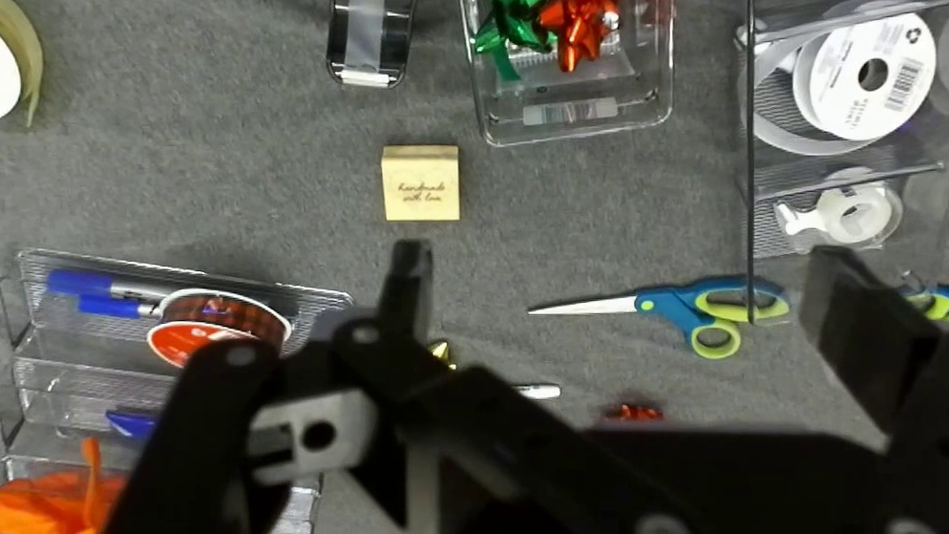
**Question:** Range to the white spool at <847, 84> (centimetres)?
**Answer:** 42.7cm

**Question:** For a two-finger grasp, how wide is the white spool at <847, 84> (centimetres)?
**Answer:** 8.9cm

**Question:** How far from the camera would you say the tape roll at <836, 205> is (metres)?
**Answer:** 0.500m

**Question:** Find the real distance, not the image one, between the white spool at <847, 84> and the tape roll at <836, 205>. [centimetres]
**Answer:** 10.8cm

